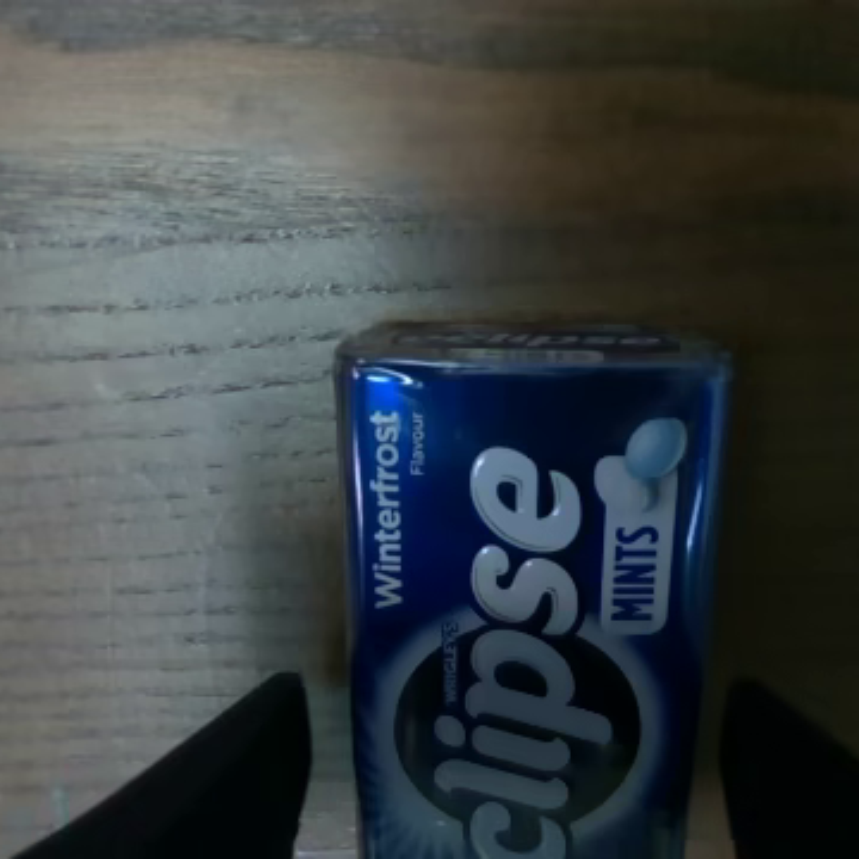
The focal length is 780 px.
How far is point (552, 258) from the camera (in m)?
0.091
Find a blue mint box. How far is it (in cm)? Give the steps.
Pixel: (535, 433)
Edge pixels: (349, 591), (709, 591)
Apparent span = 709 - 349 = 360 px
True span ≈ 3.5 cm
Distance from the camera = focal length * true span / apparent span = 780 * 3.5 / 360 = 7.6 cm
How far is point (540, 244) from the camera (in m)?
0.091
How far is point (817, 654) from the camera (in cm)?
10.5
